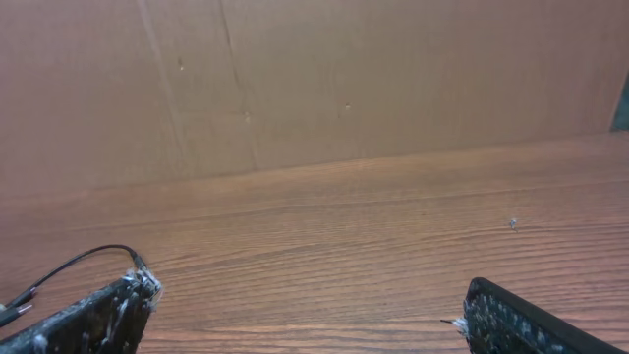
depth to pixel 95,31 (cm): 55.1
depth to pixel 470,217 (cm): 41.4
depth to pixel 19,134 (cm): 64.4
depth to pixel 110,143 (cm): 64.2
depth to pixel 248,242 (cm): 43.9
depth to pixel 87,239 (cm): 50.9
